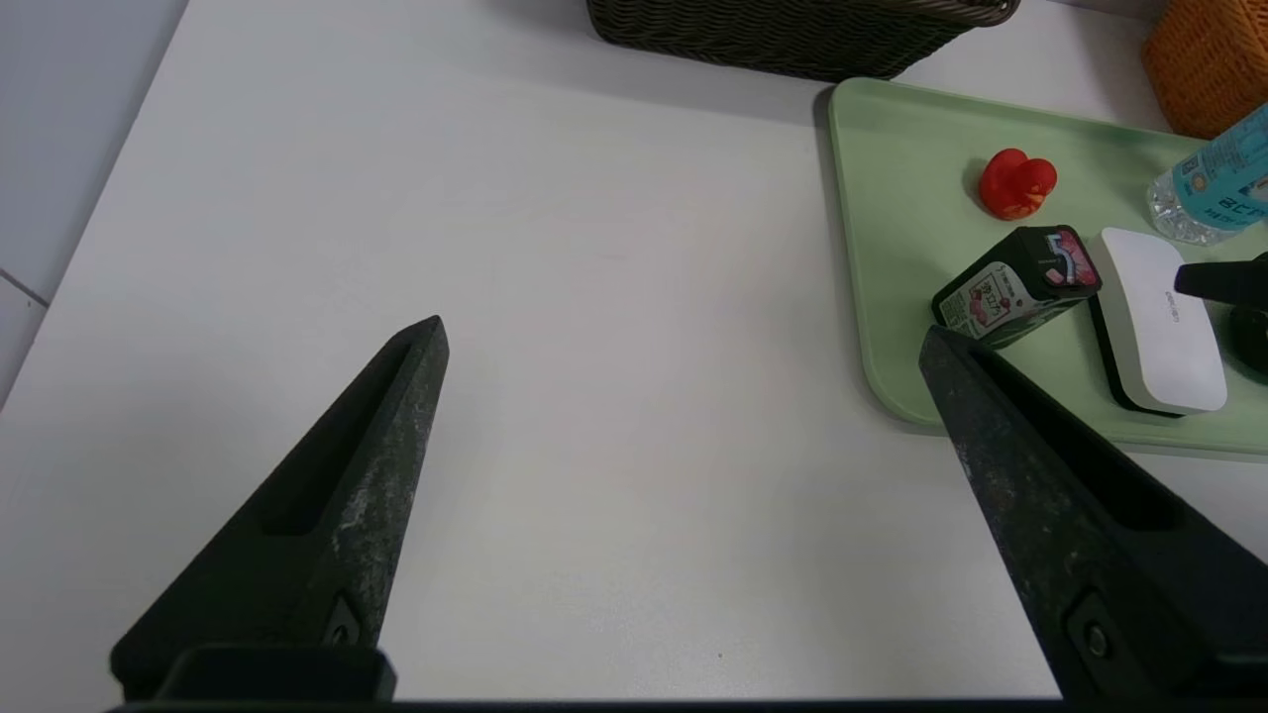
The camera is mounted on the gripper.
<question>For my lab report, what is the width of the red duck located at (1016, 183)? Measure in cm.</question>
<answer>About 4.4 cm.</answer>
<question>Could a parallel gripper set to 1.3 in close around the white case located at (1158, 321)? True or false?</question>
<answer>False.</answer>
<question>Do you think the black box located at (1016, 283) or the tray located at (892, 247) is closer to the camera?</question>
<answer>The black box.</answer>
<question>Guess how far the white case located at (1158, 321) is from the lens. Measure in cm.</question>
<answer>About 39.3 cm.</answer>
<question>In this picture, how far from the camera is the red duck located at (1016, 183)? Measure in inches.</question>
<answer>About 16.7 in.</answer>
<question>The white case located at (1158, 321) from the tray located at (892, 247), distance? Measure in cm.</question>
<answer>About 16.7 cm.</answer>
